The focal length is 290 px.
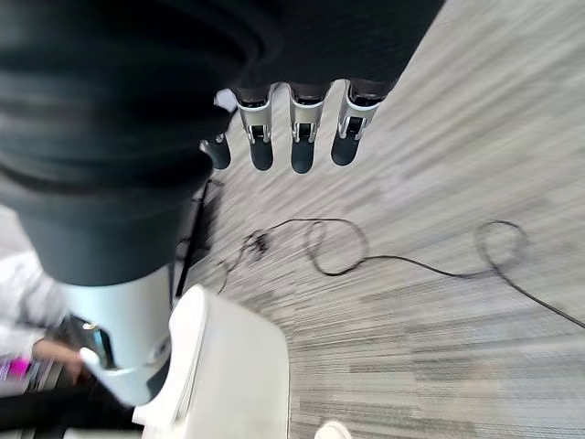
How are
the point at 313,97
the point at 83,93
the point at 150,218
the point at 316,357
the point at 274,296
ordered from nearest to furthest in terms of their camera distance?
1. the point at 83,93
2. the point at 150,218
3. the point at 313,97
4. the point at 316,357
5. the point at 274,296

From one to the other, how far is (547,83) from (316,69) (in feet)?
2.906

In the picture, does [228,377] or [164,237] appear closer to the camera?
[164,237]

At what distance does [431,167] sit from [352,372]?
0.621 metres

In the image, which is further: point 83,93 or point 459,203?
point 459,203

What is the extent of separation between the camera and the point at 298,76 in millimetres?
77

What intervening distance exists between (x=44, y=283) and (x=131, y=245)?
1.513 metres

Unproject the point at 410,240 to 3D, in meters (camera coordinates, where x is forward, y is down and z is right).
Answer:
(0.799, 0.022, 0.364)

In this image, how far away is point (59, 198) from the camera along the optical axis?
0.059 meters

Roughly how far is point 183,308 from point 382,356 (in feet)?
2.109

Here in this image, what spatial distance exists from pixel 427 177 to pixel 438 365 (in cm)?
49.3

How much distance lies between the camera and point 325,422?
81.8cm

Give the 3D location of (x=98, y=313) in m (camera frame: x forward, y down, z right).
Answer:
(0.118, 0.033, -0.074)

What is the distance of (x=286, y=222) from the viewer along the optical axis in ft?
4.460

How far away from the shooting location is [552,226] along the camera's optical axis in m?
0.560

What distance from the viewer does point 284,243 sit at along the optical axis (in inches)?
51.49

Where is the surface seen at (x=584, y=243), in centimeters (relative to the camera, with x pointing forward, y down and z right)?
(51.2, 1.9, 54.9)

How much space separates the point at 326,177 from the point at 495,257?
71.0 centimetres

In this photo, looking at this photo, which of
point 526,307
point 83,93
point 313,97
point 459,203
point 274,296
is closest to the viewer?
point 83,93

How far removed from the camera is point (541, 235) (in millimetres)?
570

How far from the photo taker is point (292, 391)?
963mm

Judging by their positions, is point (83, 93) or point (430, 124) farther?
point (430, 124)

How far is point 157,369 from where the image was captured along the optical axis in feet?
0.595
